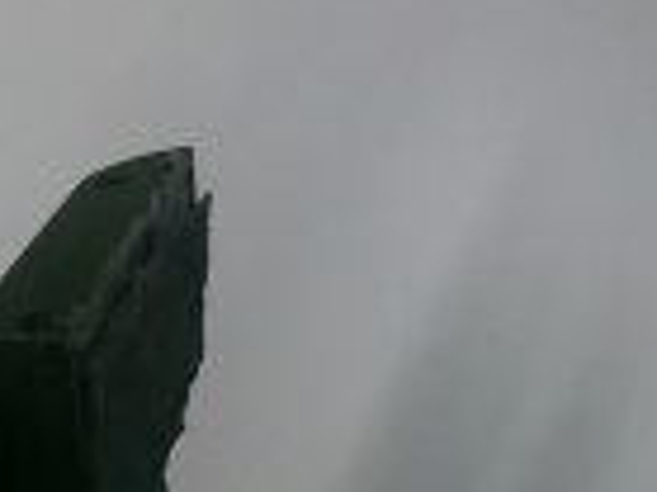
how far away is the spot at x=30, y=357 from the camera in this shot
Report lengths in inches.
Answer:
It's about 2.8 in away.
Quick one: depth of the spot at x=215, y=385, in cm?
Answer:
Estimated at 19.9 cm.
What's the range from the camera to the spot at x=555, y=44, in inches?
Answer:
Roughly 9.3 in from the viewpoint.
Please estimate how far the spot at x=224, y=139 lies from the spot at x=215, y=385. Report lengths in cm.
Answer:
Around 5.7 cm, point to point.
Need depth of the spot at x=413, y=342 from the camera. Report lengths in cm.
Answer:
Its depth is about 20.2 cm.
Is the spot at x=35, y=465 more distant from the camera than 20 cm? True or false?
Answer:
false
